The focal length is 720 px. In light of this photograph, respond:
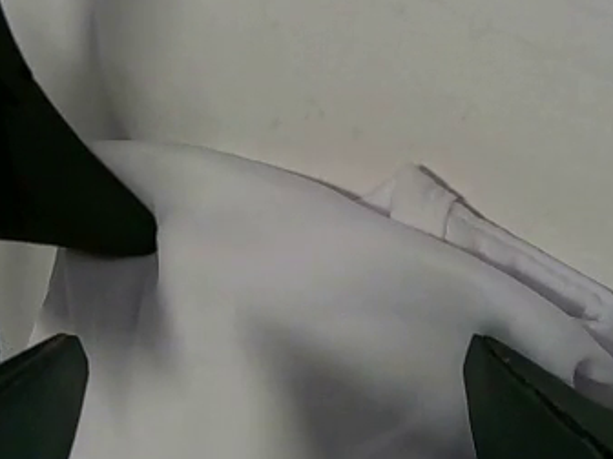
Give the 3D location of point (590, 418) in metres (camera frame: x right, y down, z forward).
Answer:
(0.039, 0.026, 0.096)

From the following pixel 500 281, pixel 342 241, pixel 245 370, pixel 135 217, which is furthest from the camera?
pixel 135 217

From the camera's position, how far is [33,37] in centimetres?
35.7

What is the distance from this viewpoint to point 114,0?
28.3 centimetres

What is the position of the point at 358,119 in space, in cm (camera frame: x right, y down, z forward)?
(1.3, -2.7, 17.8)

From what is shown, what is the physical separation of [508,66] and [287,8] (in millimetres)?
76

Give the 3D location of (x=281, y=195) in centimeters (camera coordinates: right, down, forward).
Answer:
(-0.7, -0.9, 19.7)

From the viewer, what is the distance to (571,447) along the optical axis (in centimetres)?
9.1

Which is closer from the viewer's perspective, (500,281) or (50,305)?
(500,281)

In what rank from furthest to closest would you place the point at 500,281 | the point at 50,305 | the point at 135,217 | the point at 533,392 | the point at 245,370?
the point at 50,305 > the point at 135,217 > the point at 245,370 > the point at 500,281 > the point at 533,392

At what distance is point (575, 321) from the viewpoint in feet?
0.434

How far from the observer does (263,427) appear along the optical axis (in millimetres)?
198

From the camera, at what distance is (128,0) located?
27.3 centimetres

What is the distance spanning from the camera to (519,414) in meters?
0.114

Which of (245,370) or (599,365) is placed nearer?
(599,365)

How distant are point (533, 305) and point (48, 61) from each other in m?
0.281

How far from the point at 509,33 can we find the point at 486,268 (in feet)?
0.154

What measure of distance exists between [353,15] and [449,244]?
0.063m

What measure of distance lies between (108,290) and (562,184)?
0.605 ft

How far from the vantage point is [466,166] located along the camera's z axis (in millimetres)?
153

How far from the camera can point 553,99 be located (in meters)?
0.136

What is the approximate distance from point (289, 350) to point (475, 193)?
6.9 centimetres

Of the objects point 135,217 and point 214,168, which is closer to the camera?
point 214,168
